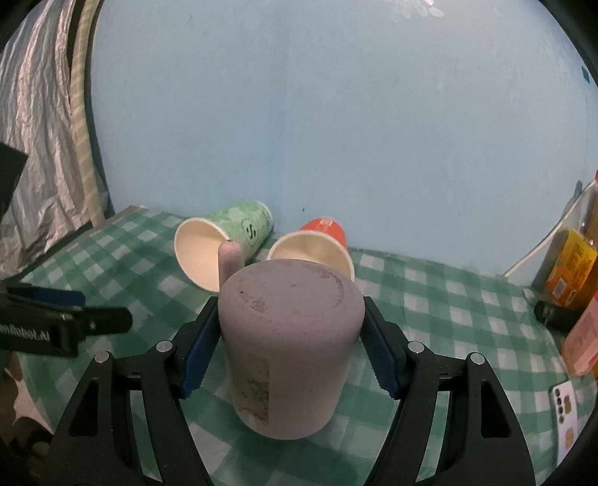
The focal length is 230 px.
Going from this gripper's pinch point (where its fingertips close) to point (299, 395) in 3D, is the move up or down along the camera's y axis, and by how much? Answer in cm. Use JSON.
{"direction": "down", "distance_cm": 2.8}

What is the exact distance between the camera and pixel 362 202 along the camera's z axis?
1.023 ft

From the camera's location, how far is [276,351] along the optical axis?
78mm

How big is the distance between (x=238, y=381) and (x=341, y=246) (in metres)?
0.145

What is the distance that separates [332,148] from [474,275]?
0.999 ft

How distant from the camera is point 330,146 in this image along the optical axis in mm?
288

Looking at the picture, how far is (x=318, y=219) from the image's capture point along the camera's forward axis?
292mm

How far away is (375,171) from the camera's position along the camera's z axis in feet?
0.934

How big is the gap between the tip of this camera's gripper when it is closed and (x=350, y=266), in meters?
0.093

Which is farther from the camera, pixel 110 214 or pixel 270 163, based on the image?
pixel 110 214

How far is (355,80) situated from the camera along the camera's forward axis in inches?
9.15

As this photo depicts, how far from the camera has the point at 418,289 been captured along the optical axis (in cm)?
26.9

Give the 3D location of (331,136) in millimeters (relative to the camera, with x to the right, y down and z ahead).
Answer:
(55, -142, 281)

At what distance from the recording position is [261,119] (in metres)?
0.296

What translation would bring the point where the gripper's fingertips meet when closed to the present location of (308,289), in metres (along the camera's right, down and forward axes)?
(0.008, -0.016, -0.027)

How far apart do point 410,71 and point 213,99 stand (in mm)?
287

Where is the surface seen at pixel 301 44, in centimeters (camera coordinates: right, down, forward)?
(1.6, -26.5, 22.3)

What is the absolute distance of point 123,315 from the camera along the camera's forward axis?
0.395 feet

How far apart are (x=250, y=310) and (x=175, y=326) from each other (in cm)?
16.1

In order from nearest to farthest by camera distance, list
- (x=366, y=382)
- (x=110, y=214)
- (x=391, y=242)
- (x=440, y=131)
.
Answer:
(x=366, y=382) → (x=440, y=131) → (x=391, y=242) → (x=110, y=214)

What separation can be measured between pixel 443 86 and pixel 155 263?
1.500ft

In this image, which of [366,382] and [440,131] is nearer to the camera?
[366,382]

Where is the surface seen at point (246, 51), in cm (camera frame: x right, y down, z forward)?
(-6.3, -27.8, 24.6)

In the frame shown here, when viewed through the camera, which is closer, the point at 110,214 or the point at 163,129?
the point at 163,129

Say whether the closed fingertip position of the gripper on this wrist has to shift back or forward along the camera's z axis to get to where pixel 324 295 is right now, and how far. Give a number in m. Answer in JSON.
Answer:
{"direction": "back", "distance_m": 0.032}

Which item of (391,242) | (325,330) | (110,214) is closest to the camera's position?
(325,330)

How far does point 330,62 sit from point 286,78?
0.208ft
